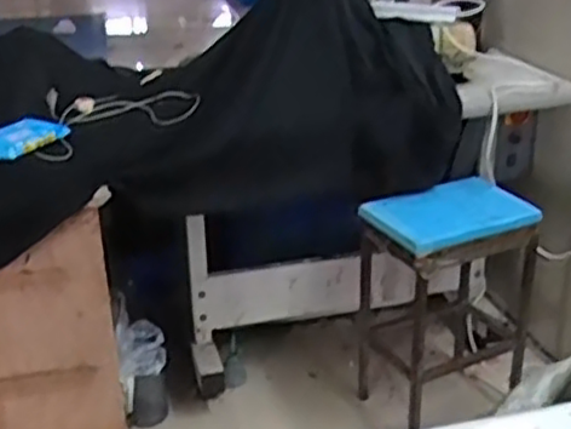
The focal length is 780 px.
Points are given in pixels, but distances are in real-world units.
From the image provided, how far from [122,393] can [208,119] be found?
2.040ft

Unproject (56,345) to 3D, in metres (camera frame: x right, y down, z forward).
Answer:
(-0.464, 0.266, 1.579)

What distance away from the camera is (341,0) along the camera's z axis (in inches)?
67.06

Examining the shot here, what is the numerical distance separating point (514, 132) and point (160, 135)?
84.1 centimetres

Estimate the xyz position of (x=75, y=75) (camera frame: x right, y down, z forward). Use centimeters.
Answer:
(-45.9, -30.3, 170.6)

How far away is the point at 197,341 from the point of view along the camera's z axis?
6.185 ft

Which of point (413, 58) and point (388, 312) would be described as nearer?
point (413, 58)

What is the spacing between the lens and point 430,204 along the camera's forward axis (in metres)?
1.685

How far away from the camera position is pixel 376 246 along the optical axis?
66.29 inches

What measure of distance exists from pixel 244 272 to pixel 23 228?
620mm

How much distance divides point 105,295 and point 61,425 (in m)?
0.353

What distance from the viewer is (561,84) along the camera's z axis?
5.441 feet

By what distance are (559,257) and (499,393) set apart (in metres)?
0.365

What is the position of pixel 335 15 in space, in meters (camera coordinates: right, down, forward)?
(0.106, -0.418, 1.651)

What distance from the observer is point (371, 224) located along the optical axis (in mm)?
1647

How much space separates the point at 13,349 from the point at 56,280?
17.0 centimetres

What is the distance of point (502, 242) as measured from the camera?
1.628 metres

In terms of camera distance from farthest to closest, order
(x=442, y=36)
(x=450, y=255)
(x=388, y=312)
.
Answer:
(x=388, y=312) → (x=442, y=36) → (x=450, y=255)

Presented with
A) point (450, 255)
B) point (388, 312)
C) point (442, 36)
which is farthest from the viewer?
point (388, 312)

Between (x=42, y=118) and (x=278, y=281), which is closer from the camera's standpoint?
(x=42, y=118)

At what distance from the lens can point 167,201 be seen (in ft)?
5.804

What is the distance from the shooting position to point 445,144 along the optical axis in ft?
5.623

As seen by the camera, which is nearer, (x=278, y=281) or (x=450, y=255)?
(x=450, y=255)
